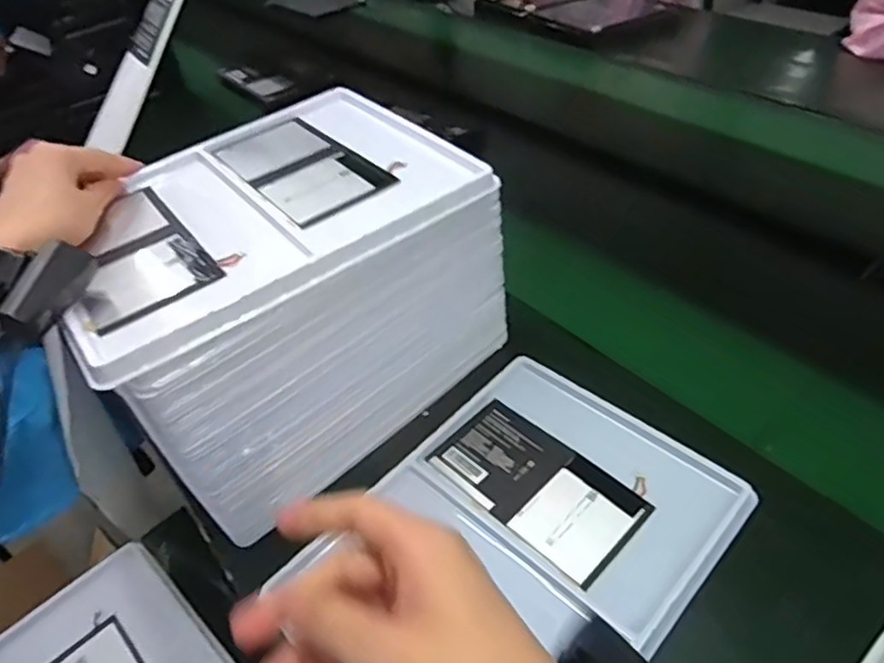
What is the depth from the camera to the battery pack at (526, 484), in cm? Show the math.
Edges: (465, 424), (620, 550)
True size across the line of sight ≈ 16.8 cm
Size in pixels = sqrt((620 - 465)^2 + (550 - 424)^2) = 200 px
Focal length ≈ 640 px
Depth = focal length * true size / size in pixels = 640 * 16.8 / 200 = 53.8 cm
